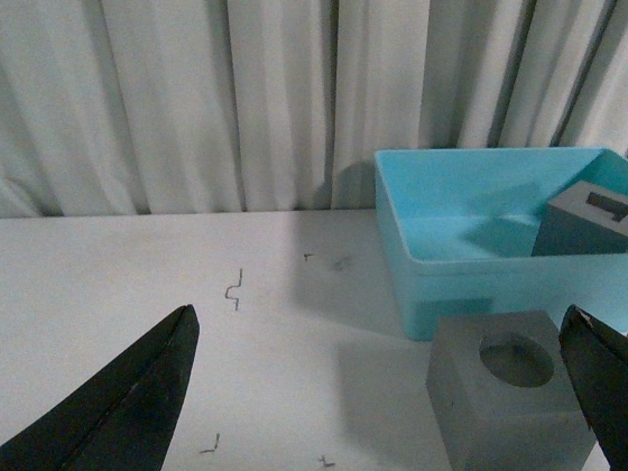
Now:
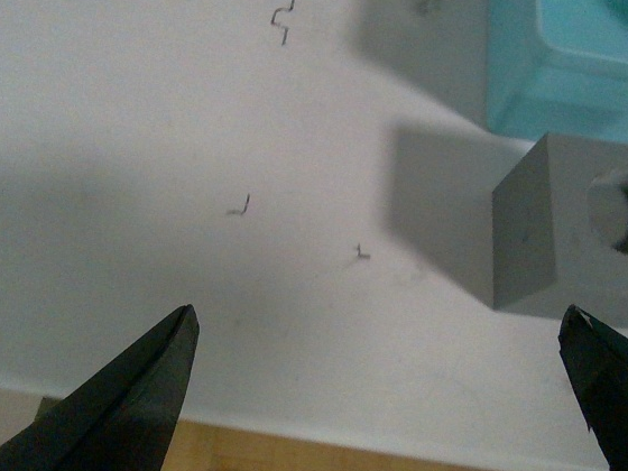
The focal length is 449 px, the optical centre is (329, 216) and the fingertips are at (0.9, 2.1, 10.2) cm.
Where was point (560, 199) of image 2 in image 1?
[460, 359]
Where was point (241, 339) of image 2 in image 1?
out of view
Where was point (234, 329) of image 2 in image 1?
out of view
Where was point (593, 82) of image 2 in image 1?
[458, 280]
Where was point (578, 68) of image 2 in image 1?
[442, 273]
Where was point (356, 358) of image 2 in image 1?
out of view
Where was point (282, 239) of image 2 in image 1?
[253, 466]
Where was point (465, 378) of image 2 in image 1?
out of view
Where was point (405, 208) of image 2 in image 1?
[357, 413]
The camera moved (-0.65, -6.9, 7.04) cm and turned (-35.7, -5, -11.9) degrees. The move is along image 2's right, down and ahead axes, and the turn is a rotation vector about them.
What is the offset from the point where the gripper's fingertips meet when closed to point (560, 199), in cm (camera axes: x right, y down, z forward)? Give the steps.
Match in image 1: (460, 359)
Lens distortion: small
Corrected for the turn = (460, 359) rotated by (35.7, 5, 11.9) degrees = (499, 101)
Disparity in y = 101 - 199 = -98 px
Pixels from centre = 101 - 216 = -115 px
Depth = (focal length × move down - pixels from centre × move ahead) / disparity = (449 × (-6.9) - (-115) × 7.04) / (-98) = (-3098.1 - (-809.6)) / (-98) = -2288.5 / (-98) = 23.4 cm
Right of the camera = (x - centre x) × depth / focal length = (560 - 329) × 23.4 / 449 = 12.0 cm
Down from the camera = (y - centre y) × depth / focal length = (199 - 216) × 23.4 / 449 = -0.9 cm
From the fingertips = (right, down, depth) - fingertips = (12.0, -0.9, 23.4) - (0.9, 2.1, 10.2) = (11.1, -3.0, 13.2) cm
Between the fingers? no
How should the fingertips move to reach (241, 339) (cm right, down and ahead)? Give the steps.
Match in image 1: out of view, so can't triangulate
Depth ≈ 27.9 cm
Right of the camera = (x - centre x) × depth / focal length = (241 - 329) × 27.9 / 449 = -5.5 cm
Down from the camera = (y - centre y) × depth / focal length = (339 - 216) × 27.9 / 449 = 7.6 cm
From the fingertips = (right, down, depth) - fingertips = (-5.5, 7.6, 27.9) - (0.9, 2.1, 10.2) = (-6.4, 5.5, 17.7) cm
Between the fingers? no
